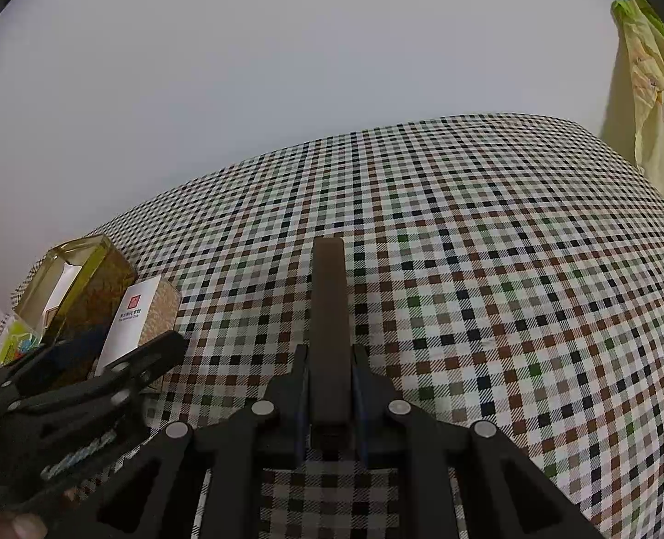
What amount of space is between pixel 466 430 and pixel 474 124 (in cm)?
39.8

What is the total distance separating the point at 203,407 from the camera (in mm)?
152

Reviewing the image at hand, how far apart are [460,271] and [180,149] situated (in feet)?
1.291

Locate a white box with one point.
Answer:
(133,327)

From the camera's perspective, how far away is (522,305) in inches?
5.96

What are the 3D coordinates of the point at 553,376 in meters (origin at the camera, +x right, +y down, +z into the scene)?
(0.128, 0.059, 0.117)

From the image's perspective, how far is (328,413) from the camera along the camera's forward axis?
0.093 m

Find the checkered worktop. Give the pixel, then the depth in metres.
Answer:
(485, 263), 0.180 metres

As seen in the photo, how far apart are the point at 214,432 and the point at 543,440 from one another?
0.506 ft

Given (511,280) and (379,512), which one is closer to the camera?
(379,512)

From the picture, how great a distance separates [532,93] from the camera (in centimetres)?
27.4

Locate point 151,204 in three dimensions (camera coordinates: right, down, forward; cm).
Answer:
(-29.7, -11.1, 38.9)

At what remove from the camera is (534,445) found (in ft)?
0.315

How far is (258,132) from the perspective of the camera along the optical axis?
340mm

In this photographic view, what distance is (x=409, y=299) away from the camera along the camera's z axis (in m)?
0.175

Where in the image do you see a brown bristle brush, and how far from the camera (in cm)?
[331,327], 11.4 cm

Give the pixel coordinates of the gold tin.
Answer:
(76, 286)

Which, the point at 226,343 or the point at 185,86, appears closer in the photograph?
the point at 226,343

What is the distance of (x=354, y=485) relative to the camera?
0.354ft

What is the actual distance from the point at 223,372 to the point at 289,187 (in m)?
0.208

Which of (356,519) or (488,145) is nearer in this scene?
(356,519)
